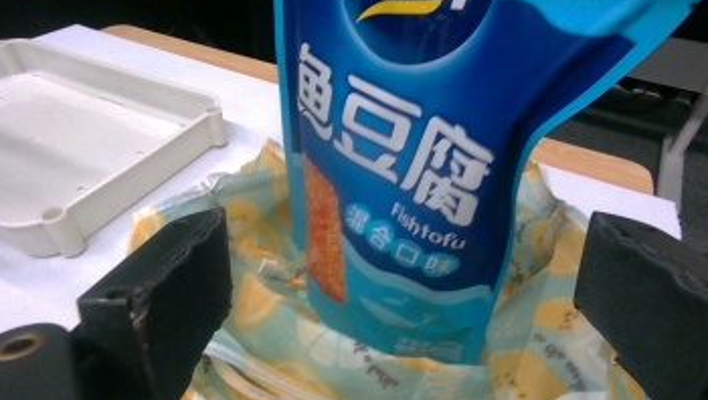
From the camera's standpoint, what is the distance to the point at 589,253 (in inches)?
3.50

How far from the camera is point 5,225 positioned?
290mm

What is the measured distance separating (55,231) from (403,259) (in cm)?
24.7

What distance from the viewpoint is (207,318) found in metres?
0.084

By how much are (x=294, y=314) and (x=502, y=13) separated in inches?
5.65

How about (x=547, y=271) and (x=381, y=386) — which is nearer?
(x=381, y=386)

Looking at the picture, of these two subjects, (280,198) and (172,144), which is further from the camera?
(172,144)

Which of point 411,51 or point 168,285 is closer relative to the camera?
point 168,285

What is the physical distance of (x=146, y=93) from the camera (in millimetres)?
467

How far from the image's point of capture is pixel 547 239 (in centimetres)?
25.5

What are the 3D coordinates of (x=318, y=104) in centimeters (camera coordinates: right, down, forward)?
(-1.7, -4.6, 21.2)

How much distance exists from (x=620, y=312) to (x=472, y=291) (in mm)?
120

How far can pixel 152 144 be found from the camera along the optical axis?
432 millimetres

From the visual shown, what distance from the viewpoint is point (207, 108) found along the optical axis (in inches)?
16.33

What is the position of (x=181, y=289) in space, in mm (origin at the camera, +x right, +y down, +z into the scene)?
(-29, 15, 74)

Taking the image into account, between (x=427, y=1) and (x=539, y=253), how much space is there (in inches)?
6.62

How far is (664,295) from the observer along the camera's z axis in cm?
7.0
